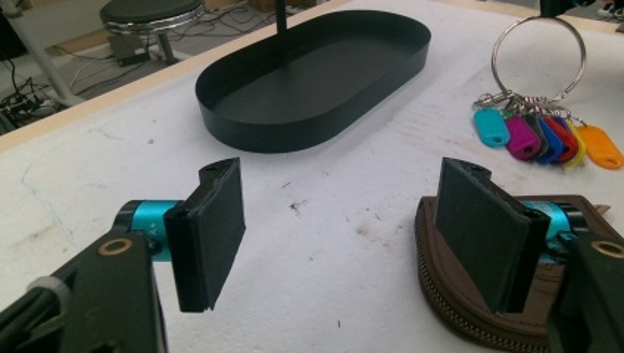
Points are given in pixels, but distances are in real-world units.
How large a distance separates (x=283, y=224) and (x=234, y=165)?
122mm

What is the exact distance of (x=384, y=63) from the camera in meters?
0.379

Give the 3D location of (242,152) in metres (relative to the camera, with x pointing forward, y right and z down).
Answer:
(0.274, -0.060, -0.021)

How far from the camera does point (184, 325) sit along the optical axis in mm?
171

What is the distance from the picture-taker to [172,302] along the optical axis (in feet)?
0.593

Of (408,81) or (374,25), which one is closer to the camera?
(408,81)

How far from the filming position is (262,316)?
0.173m

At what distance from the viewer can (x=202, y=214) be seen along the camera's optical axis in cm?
7.4

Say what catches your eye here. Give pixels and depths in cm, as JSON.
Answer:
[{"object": "pouch", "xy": [449, 290], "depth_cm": 15.3}]

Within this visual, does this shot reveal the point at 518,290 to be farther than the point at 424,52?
No

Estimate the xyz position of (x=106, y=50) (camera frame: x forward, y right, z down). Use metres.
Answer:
(2.015, -1.307, -0.801)

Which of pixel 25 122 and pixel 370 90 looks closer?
pixel 370 90

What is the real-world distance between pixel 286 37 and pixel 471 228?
34.4 centimetres

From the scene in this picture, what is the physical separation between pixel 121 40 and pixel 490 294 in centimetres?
236.6

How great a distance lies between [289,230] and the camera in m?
0.214

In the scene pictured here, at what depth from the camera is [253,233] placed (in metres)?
0.213

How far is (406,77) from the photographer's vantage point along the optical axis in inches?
13.42

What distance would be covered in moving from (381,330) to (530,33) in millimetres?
469
